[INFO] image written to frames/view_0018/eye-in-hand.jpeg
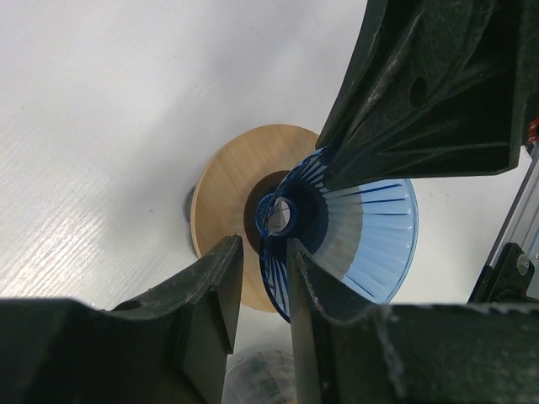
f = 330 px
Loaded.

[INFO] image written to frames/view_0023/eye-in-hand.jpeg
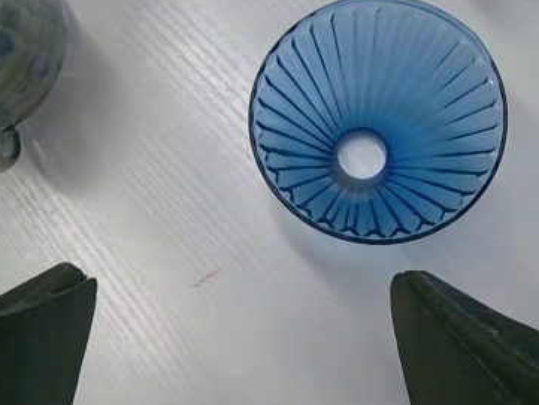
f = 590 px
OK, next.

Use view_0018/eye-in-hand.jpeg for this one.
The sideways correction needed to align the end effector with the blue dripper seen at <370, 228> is 6.0 centimeters to the right.
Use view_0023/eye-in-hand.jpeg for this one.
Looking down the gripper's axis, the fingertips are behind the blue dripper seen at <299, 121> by 11.1 centimeters.
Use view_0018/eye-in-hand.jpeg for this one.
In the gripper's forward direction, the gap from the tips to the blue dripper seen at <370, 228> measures 2.8 centimeters.
